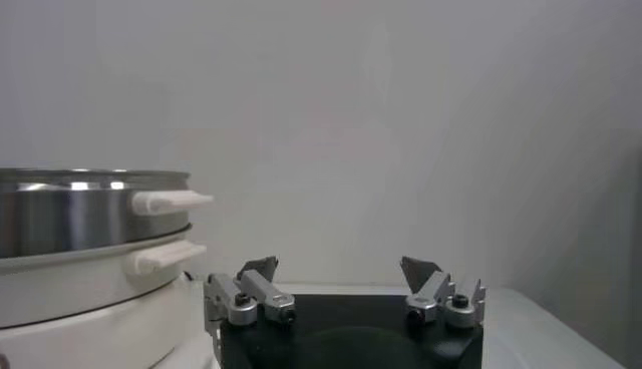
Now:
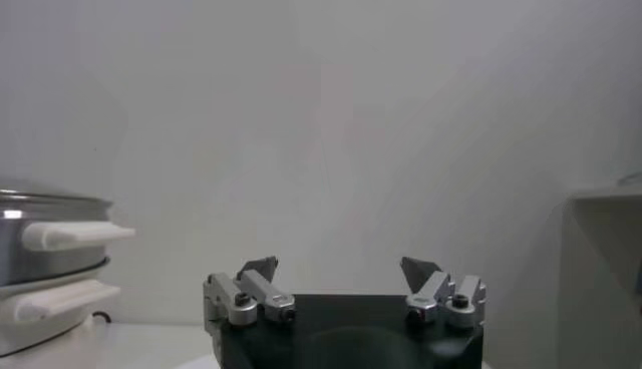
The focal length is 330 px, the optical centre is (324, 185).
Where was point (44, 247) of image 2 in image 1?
[149, 211]
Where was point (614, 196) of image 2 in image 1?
out of view
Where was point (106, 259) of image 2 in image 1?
[189, 224]
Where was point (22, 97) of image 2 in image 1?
[99, 86]
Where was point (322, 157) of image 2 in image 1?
[374, 120]
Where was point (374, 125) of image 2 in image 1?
[426, 83]
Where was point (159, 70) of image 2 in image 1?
[213, 47]
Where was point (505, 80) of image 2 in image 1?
[573, 19]
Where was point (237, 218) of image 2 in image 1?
[295, 184]
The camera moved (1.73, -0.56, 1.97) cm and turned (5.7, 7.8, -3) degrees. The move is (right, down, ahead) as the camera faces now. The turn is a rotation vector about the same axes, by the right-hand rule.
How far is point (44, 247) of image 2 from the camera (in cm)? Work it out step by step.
Same point in image 1: (149, 211)
Lens distortion: small
With the camera's turn undone = (149, 211) rotated by (-5.7, -7.8, 3) degrees = (82, 237)
Disparity in x = 82 − 44 = 38 px
Pixels from centre = 82 − 324 = -242 px
Depth = (focal length × move right − pixels from centre × move ahead) / disparity = (330 × 1.73 − (-242) × 1.97) / 38 = (570.9 − (-476.74)) / 38 = 1047.64 / 38 = 27.6 cm
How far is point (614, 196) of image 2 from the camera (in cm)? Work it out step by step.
Same point in image 1: out of view, so can't triangulate
Depth by eye ≈ 58.2 cm
